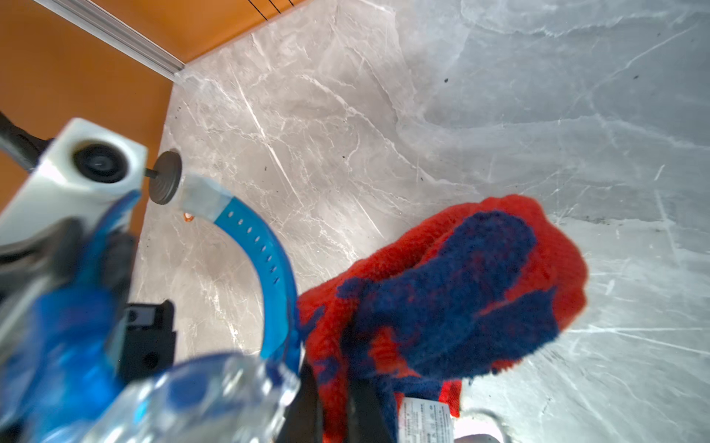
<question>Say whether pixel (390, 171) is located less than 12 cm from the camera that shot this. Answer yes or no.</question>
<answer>No</answer>
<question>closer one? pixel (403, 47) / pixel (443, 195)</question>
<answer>pixel (443, 195)</answer>
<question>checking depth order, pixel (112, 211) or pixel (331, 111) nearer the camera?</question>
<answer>pixel (112, 211)</answer>
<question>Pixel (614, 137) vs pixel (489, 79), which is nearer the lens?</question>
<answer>pixel (614, 137)</answer>
